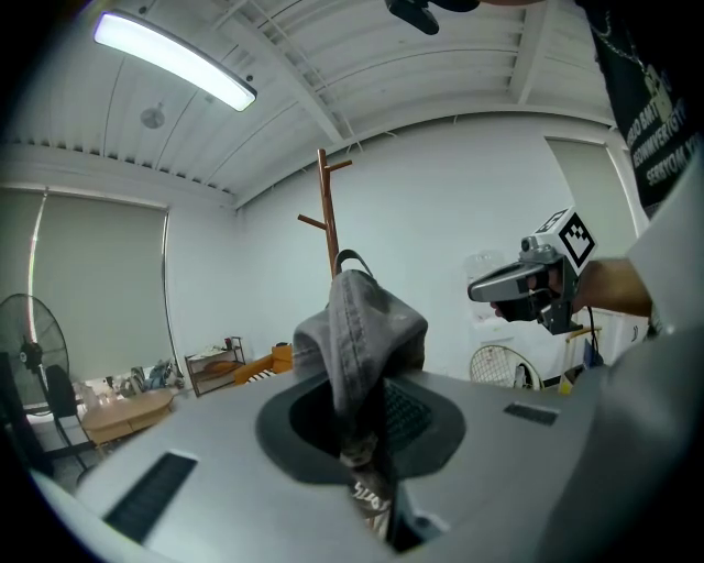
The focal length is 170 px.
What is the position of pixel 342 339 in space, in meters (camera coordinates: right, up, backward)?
(-0.005, -0.030, -0.082)

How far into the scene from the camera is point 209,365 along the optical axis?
1.444 m

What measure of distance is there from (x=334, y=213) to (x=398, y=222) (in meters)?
0.660

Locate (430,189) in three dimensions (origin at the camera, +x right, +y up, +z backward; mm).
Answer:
(681, 810, -1276)

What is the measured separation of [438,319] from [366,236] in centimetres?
95.8

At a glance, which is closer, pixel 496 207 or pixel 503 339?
pixel 503 339

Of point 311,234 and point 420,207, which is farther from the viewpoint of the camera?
point 311,234

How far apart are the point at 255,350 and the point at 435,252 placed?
2553 mm

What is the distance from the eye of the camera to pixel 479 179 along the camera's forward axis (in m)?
1.104

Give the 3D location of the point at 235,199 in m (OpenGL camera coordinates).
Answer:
(-1.800, 1.262, -2.091)

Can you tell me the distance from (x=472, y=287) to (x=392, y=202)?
55.94 inches

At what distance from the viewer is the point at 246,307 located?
216.5 cm

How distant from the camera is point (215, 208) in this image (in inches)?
75.04

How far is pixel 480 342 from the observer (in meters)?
0.918

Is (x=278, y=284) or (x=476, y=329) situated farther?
(x=278, y=284)

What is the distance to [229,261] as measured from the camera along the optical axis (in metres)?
2.063

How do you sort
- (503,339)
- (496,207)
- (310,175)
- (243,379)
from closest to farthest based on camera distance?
(503,339) → (496,207) → (243,379) → (310,175)

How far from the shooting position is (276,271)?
6.369ft

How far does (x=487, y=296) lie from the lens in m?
0.186

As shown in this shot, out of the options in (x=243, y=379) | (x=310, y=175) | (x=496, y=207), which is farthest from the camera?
(x=310, y=175)

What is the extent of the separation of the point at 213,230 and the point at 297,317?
1749mm

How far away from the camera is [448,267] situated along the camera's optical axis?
1.234 metres

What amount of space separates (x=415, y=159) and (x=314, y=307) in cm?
179.6
